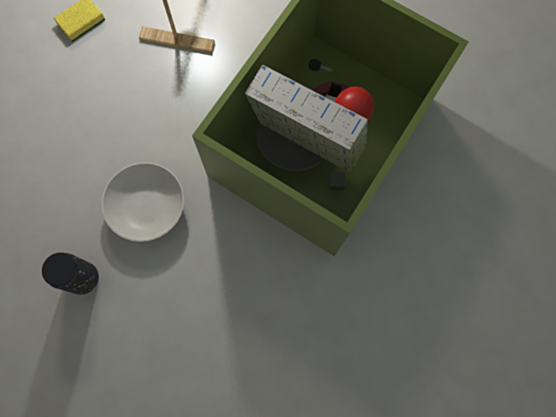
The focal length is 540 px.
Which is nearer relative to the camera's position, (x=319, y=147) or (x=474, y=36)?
(x=319, y=147)

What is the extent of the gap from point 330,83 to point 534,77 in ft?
1.452

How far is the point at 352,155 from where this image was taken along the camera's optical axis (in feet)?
3.045

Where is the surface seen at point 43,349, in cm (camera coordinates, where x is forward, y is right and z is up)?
(100.8, -43.5, -26.3)

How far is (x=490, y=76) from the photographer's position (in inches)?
45.63

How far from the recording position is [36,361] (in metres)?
1.002

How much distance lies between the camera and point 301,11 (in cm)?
99.8

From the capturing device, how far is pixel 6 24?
3.864ft

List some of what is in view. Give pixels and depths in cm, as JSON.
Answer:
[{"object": "bowl", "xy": [142, 201], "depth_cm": 107.7}, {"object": "sponge", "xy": [79, 19], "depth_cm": 115.3}]

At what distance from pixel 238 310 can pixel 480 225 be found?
1.661 ft

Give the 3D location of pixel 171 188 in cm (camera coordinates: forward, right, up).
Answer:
(107.3, -21.1, 3.9)

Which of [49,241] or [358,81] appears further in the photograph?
[358,81]

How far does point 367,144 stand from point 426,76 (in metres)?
0.175

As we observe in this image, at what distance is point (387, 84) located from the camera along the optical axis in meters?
1.148

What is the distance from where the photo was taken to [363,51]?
3.663 feet

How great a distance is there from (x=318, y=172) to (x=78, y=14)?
0.614 meters

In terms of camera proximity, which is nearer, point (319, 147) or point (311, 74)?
point (319, 147)

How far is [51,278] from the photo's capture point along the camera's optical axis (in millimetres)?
917
